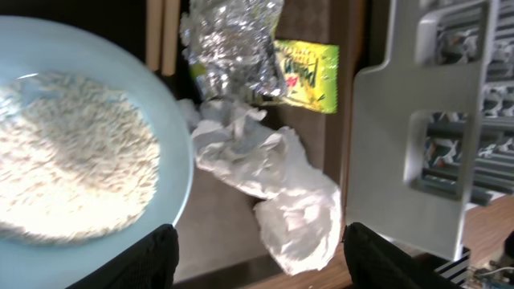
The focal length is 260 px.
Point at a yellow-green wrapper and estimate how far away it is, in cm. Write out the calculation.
Location: (307, 59)
Edges: (304, 107), (306, 43)
Apparent span = √((306 − 304)² + (107 − 43)²) = 64 px
True span ≈ 5.3 cm
Distance from the camera = focal length × true span / apparent span = 260 × 5.3 / 64 = 21.5 cm
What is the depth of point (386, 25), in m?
0.217
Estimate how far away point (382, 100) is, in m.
0.224
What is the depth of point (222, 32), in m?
0.151
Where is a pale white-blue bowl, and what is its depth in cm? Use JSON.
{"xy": [43, 46], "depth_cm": 11.6}
